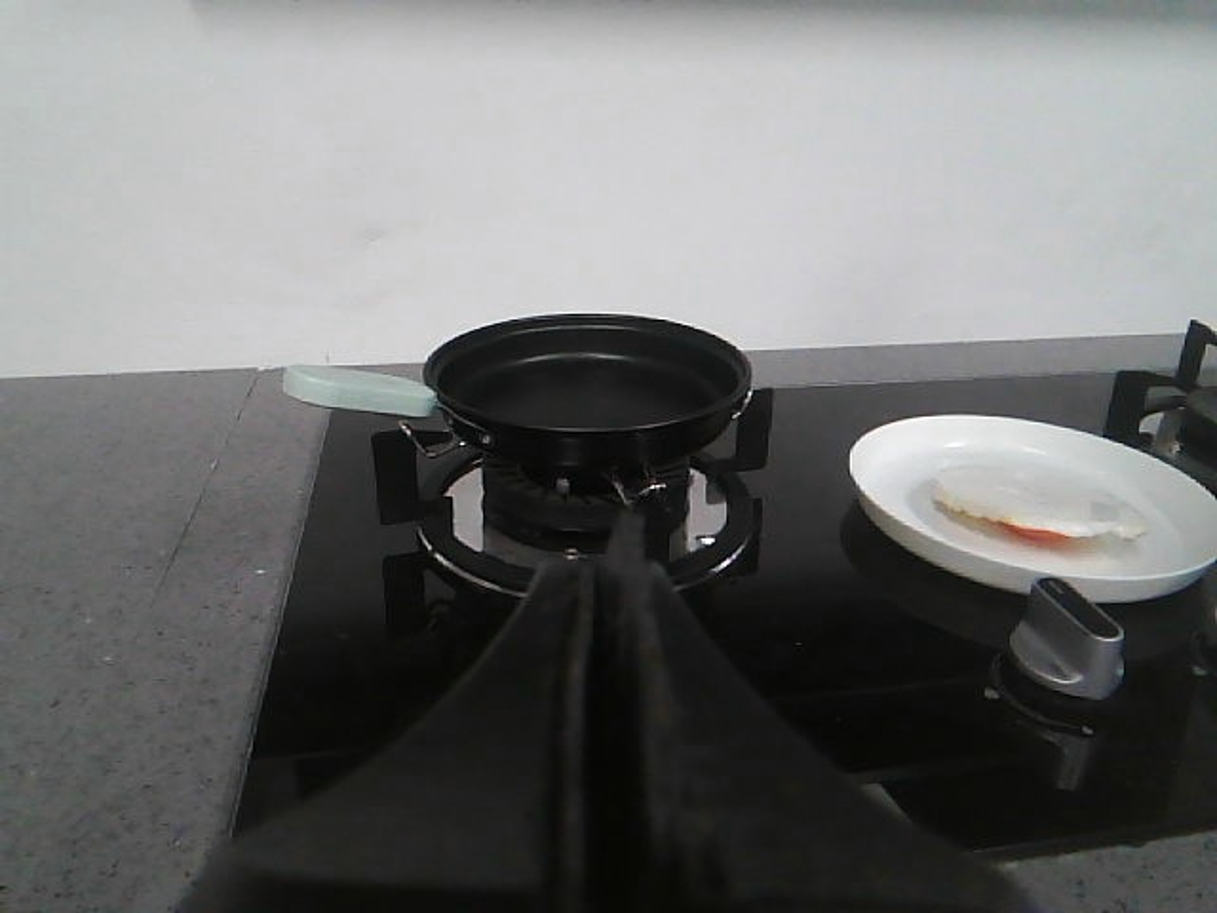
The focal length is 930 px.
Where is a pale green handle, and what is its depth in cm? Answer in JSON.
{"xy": [339, 388], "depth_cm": 37.5}
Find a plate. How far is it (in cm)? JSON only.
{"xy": [898, 457], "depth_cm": 55.6}
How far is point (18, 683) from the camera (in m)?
0.376
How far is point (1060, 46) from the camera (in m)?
0.732
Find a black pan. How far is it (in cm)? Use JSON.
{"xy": [563, 390], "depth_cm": 52.6}
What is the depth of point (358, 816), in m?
0.062
